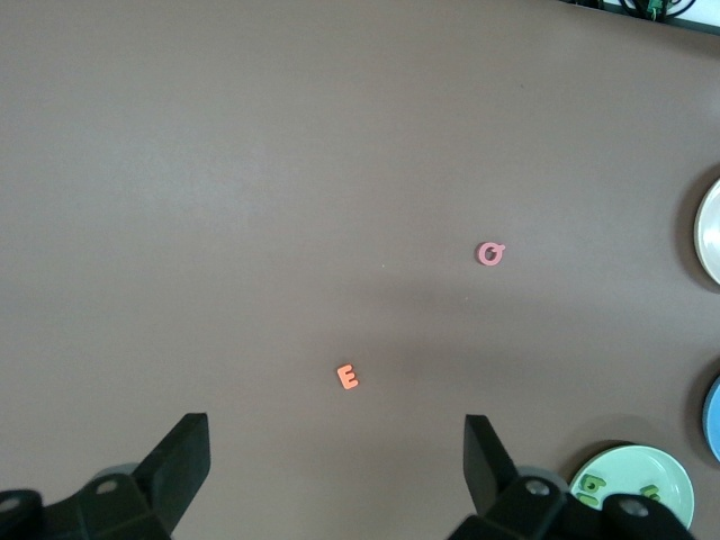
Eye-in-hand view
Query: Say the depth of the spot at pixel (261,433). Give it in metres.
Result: The depth is 0.612 metres.
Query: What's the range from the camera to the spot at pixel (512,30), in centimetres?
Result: It's about 58.6 centimetres away.
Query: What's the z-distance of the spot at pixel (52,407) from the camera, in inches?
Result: I'd estimate 23.1 inches.
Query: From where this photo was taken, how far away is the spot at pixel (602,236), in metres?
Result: The depth is 0.623 metres.
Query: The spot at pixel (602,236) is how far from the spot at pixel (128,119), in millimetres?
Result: I'd say 666 millimetres.
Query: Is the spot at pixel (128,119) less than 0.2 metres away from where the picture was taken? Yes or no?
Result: no
